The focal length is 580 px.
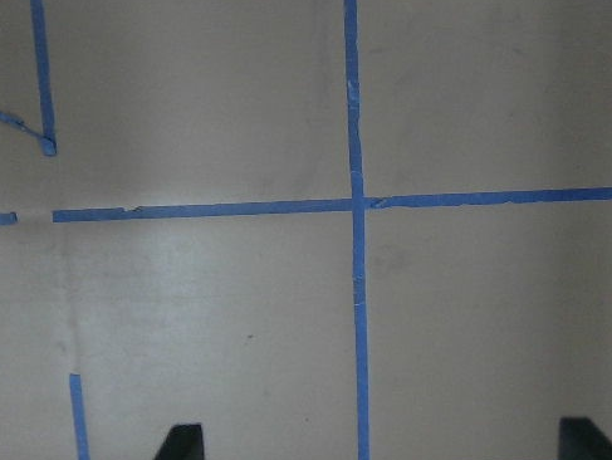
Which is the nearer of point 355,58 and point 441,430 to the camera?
point 355,58

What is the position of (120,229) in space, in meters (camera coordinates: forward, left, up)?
(0.490, 0.153, 0.001)

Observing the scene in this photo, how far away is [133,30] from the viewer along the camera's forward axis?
0.461m

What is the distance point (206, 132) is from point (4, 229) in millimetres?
188

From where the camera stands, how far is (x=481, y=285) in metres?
0.481

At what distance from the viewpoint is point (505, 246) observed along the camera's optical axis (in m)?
0.474

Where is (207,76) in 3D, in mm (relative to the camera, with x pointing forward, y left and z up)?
(464, 77, 122)

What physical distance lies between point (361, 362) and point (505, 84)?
25.7 centimetres

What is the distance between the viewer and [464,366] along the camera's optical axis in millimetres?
494

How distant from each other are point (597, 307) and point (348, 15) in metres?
0.314

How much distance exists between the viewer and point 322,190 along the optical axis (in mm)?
475

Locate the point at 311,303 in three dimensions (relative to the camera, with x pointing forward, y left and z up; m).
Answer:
(0.492, -0.004, -0.062)

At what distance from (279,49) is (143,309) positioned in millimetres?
242

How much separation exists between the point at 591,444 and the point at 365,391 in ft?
1.270

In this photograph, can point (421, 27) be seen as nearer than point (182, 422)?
Yes

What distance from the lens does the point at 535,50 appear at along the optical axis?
17.58 inches

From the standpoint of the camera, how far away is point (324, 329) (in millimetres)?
495

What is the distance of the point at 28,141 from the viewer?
1.578ft

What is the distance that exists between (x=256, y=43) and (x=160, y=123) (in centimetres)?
10.0

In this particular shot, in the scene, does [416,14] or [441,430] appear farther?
[441,430]

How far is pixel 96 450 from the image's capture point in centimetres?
52.5
